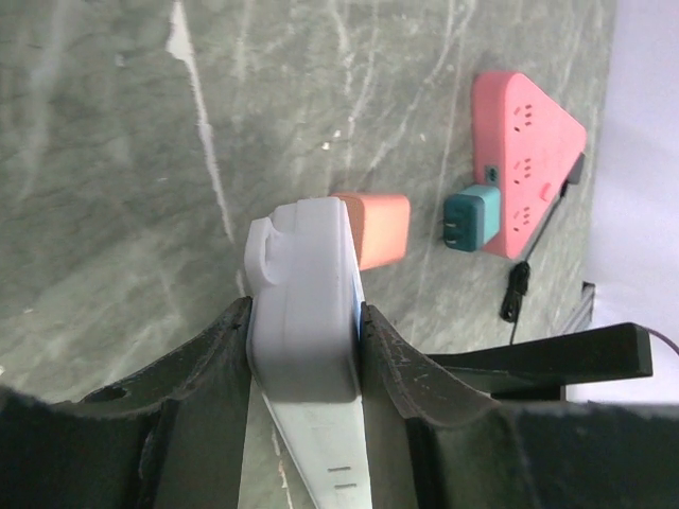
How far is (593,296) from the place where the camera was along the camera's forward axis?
77.9 cm

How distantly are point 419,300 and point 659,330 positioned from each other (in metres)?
0.589

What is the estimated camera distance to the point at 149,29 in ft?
0.544

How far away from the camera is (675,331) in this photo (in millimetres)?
713

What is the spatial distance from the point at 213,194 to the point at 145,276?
4.5 cm

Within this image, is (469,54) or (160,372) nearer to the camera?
(160,372)

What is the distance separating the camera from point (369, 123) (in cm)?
26.7

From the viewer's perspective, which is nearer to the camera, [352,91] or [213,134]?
[213,134]

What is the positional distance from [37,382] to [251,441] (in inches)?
4.76

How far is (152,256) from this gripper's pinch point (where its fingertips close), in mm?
78

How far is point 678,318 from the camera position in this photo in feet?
2.305

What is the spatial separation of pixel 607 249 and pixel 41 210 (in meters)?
0.784

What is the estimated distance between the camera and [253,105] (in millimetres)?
205

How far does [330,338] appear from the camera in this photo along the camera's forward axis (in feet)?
0.409

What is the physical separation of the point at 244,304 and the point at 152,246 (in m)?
0.071

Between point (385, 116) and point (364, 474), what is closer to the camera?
point (364, 474)

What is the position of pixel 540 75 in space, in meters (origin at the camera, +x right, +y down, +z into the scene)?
(0.189, -0.169, 0.435)

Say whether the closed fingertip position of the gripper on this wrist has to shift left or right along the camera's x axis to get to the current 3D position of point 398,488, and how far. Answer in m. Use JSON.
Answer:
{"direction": "right", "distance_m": 0.018}

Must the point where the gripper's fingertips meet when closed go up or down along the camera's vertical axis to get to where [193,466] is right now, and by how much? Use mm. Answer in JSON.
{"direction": "down", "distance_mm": 17}

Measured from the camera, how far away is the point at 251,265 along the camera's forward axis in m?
0.138

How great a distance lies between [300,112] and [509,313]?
34.7 centimetres

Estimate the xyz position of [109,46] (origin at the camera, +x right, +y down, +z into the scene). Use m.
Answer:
(-0.080, -0.073, 0.157)

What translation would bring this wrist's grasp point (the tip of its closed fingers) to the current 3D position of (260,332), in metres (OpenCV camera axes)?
(-0.013, 0.003, -0.021)

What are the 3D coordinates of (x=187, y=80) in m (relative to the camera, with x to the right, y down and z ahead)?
(-0.061, -0.069, 0.181)

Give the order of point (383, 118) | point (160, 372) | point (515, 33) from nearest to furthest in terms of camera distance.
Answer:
point (160, 372)
point (383, 118)
point (515, 33)

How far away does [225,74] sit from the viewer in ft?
0.630

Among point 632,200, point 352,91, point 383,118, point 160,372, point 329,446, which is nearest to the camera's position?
point 160,372
